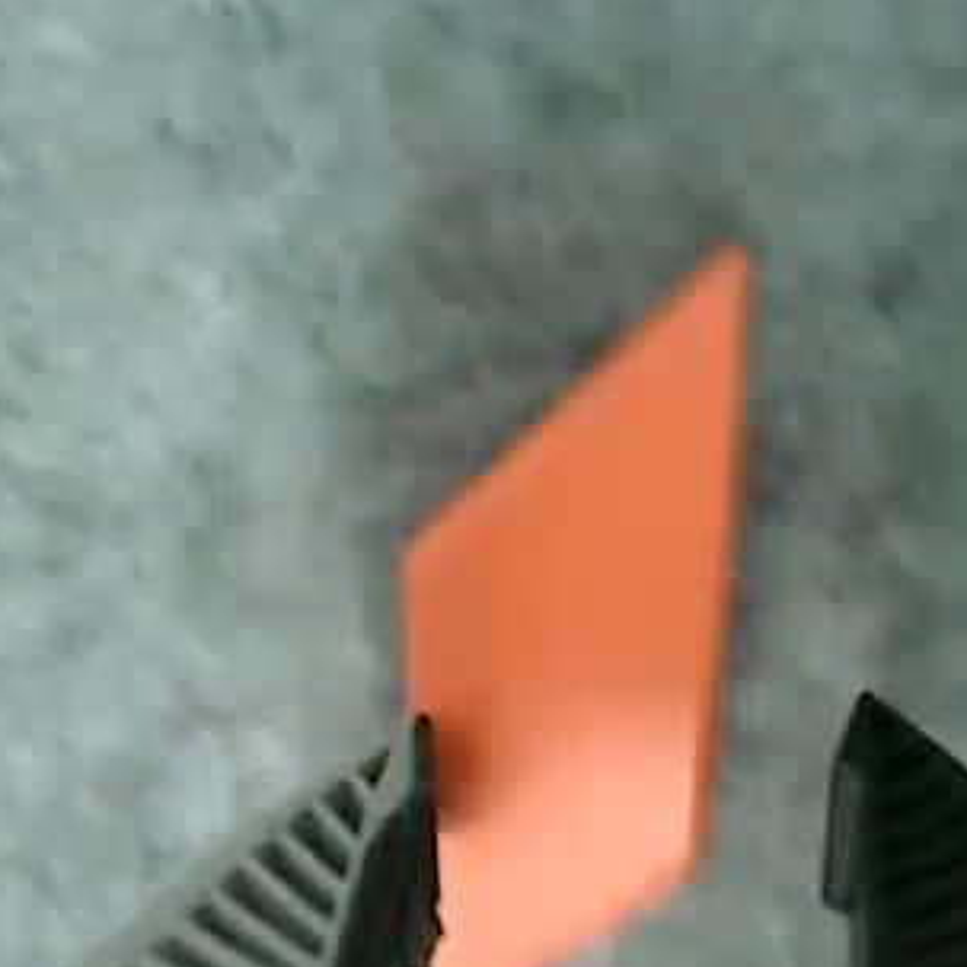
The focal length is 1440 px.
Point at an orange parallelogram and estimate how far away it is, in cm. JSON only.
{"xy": [576, 697], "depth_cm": 11.4}
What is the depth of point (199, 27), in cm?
9.9
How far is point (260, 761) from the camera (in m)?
0.121
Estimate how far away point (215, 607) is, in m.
0.115
